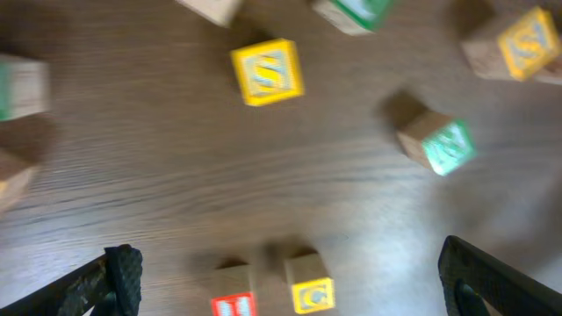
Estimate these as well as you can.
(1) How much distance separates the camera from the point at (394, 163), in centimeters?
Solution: 22.4 centimeters, roughly.
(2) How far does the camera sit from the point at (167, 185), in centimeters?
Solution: Roughly 20.3 centimeters.
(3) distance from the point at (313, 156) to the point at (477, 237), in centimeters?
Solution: Straight line: 18.3 centimeters.
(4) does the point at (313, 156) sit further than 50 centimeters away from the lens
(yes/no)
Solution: no
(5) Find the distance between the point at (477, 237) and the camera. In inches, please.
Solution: Roughly 10.3 inches.
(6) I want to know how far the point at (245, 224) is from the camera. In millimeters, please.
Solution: It's about 222 millimeters away.
